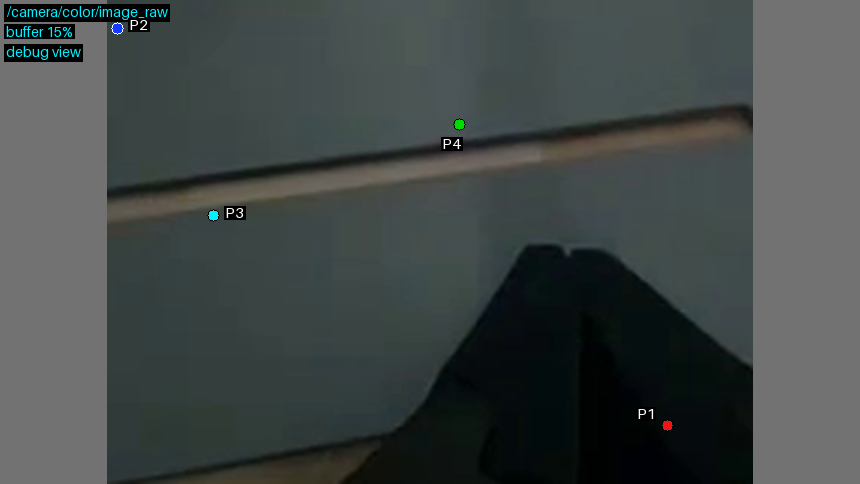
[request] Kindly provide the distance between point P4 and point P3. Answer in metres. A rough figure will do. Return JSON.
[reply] {"estimate_m": 0.03}
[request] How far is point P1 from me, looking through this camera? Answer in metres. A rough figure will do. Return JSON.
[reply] {"estimate_m": 0.07}
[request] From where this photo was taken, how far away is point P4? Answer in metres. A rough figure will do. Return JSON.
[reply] {"estimate_m": 0.11}
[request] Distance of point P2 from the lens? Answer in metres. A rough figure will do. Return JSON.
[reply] {"estimate_m": 0.11}
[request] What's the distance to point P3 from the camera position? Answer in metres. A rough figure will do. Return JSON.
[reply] {"estimate_m": 0.11}
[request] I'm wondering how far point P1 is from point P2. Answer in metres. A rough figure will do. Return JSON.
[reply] {"estimate_m": 0.08}
